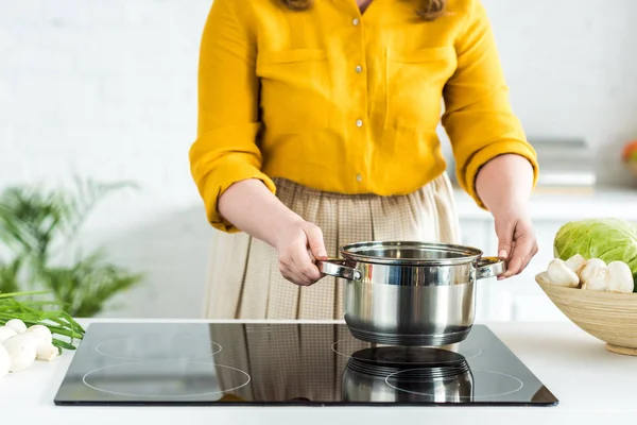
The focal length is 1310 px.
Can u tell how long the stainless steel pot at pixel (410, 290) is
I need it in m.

About 0.24 m

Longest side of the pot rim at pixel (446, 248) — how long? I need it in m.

About 0.20 m

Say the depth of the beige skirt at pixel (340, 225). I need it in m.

About 2.41 m

